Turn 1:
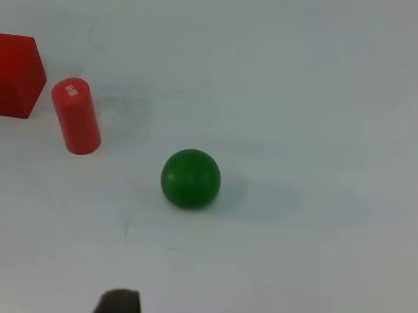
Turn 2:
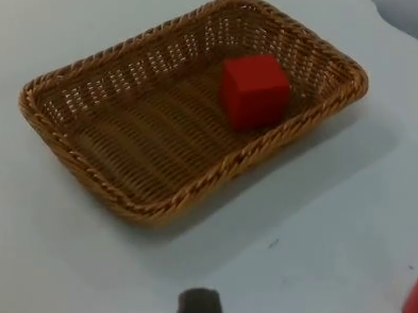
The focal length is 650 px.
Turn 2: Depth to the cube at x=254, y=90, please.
60.2 centimetres.
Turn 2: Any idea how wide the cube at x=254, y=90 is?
7.2 centimetres.
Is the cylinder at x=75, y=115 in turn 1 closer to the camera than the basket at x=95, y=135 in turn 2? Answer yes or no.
Yes.
